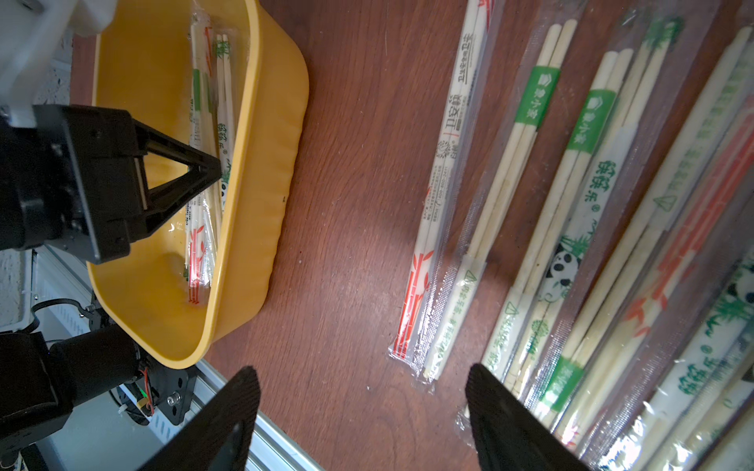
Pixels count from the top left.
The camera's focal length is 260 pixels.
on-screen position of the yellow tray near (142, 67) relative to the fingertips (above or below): above
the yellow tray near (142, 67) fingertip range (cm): 30.2
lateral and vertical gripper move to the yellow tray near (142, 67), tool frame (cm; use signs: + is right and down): [-19.9, -10.6]
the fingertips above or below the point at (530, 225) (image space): below
